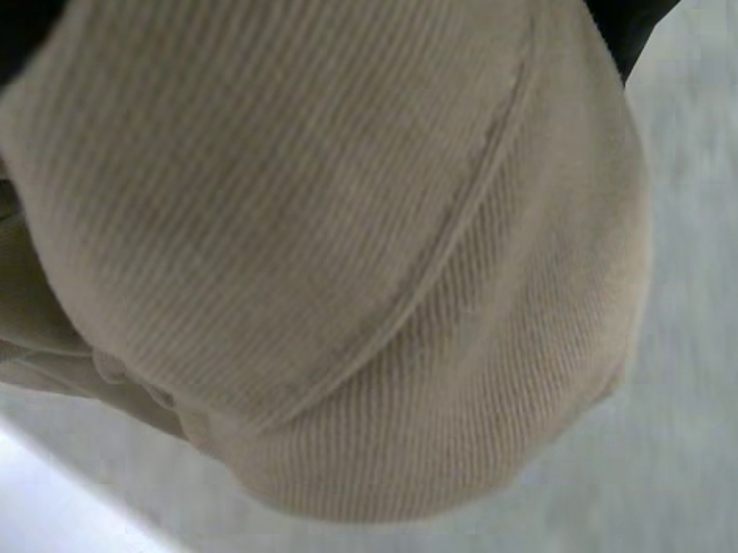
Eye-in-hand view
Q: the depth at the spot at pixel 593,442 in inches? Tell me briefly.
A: I'd say 20.6 inches.
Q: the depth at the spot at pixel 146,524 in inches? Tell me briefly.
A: I'd say 19.0 inches.
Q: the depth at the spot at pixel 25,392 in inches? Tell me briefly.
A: I'd say 18.6 inches.
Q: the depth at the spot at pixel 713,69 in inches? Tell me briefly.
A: I'd say 20.8 inches.
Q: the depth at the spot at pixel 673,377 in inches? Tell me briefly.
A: I'd say 20.8 inches.
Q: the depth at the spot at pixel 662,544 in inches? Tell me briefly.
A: I'd say 20.8 inches.
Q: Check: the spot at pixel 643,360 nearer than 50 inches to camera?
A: Yep.
